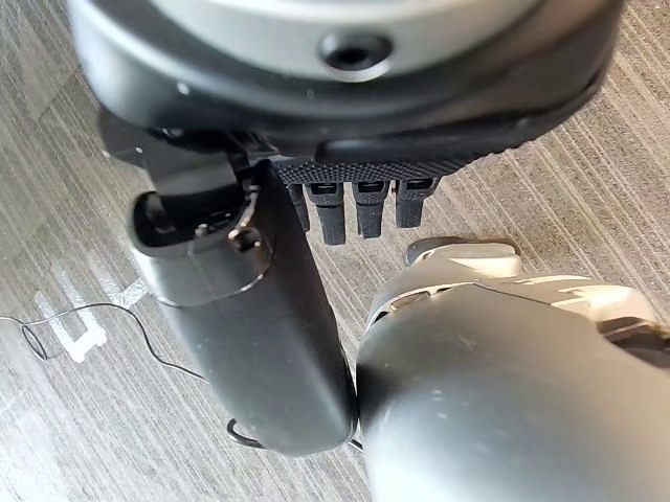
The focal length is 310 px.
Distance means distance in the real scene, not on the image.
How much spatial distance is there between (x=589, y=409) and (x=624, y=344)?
0.052m

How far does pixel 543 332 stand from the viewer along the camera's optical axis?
0.107m

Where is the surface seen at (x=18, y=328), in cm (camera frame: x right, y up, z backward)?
(-91.4, -19.2, -91.8)

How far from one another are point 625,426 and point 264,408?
8.6 centimetres

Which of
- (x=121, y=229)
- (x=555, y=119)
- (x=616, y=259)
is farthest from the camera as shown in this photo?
(x=121, y=229)

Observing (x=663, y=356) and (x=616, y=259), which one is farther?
(x=616, y=259)

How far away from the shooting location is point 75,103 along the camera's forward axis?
2.442ft

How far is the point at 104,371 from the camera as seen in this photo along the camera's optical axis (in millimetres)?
830

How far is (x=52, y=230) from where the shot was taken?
0.822 m

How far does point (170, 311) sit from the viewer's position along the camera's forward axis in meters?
0.064

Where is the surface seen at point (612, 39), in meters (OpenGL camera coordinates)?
(0.046, 0.037, -0.051)

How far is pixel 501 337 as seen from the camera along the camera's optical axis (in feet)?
0.352

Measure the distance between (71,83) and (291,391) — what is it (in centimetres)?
100.5

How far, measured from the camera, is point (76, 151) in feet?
2.493

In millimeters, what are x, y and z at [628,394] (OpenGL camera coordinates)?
(76, -34, -80)

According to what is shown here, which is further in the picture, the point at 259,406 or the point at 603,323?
the point at 603,323

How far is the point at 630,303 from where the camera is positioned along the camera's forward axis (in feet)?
0.487

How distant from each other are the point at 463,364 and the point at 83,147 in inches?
37.77

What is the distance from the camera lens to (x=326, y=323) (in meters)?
0.080

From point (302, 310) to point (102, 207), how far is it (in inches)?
34.83

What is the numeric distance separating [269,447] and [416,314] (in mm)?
77

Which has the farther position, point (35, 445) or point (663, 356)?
point (35, 445)

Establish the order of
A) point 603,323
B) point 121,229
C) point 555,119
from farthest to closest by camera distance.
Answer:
1. point 121,229
2. point 603,323
3. point 555,119
